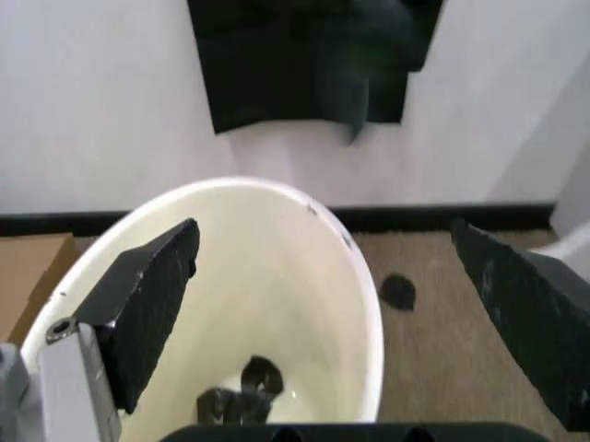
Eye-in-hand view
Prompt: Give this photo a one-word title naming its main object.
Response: Bin

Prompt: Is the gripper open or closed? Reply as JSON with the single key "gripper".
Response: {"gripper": "open"}

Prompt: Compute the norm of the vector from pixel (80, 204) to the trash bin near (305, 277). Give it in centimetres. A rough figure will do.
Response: 57

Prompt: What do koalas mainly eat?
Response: Eucalyptus leaves

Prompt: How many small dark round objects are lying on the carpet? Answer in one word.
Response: One

